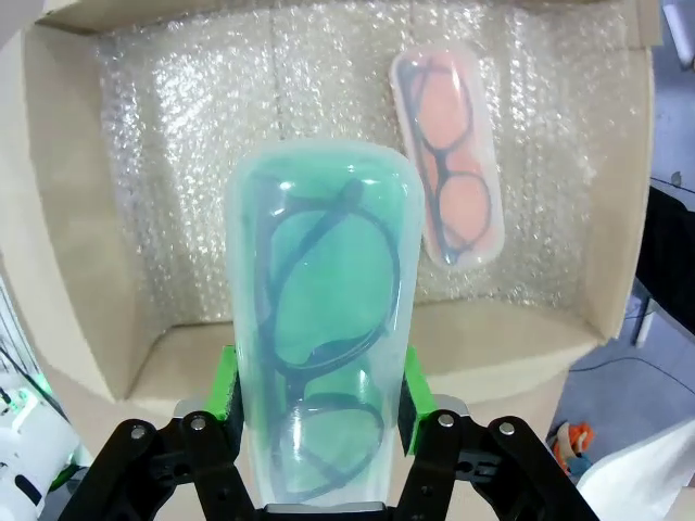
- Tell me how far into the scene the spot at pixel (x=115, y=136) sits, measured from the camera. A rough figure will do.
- It's about 23 centimeters away.
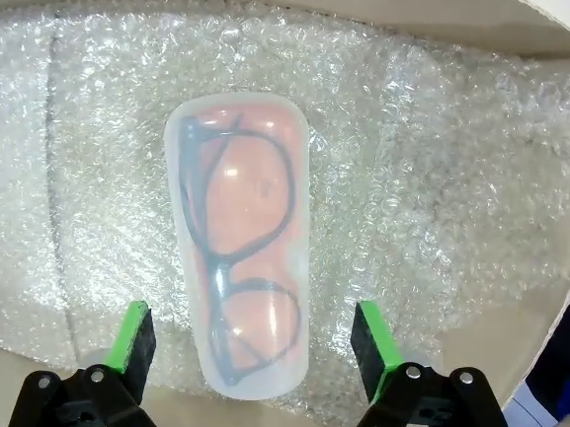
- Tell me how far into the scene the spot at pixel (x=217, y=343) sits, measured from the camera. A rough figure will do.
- It's about 18 centimeters away.
